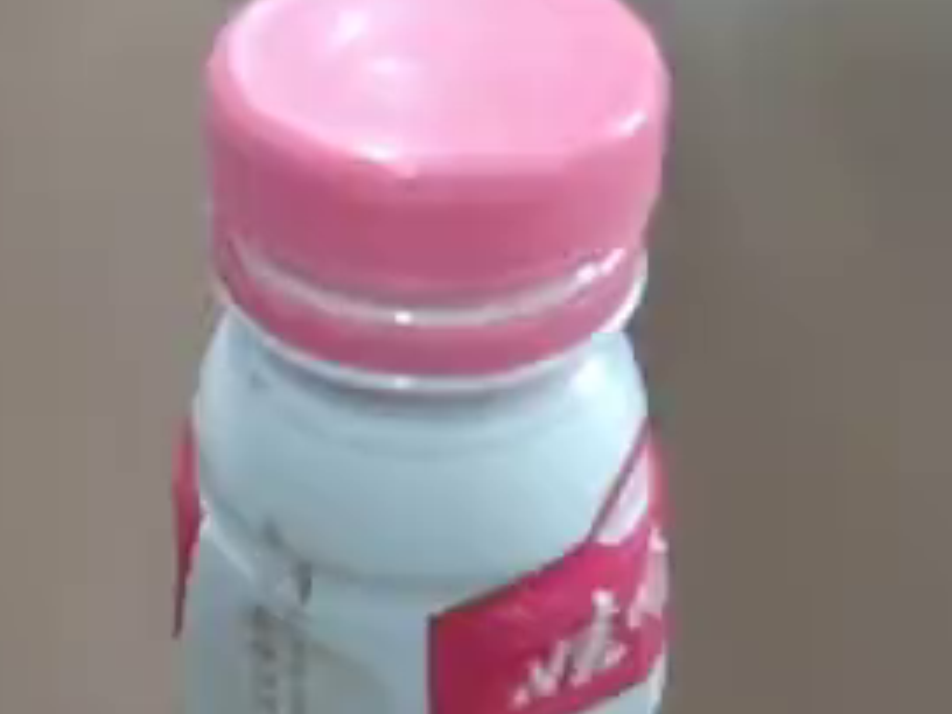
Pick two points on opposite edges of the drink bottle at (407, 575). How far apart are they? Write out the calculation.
Actual size ≈ 5.2 cm
Endpoints: (176, 574), (666, 577)
Apparent size = √((666 - 176)² + (577 - 574)²) = 490 px
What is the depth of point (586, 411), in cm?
12.5
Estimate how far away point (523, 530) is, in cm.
12.5
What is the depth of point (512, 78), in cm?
11.2
